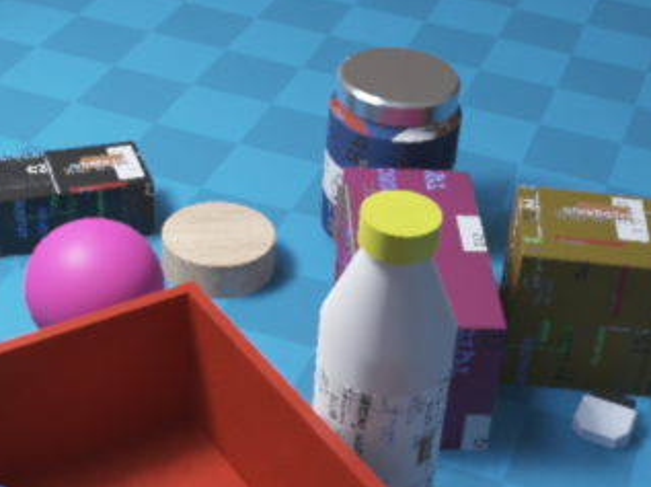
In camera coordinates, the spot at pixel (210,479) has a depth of 60.9 cm.
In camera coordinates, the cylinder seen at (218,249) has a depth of 72.1 cm.
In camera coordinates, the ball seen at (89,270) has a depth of 63.7 cm.
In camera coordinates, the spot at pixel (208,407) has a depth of 62.0 cm.
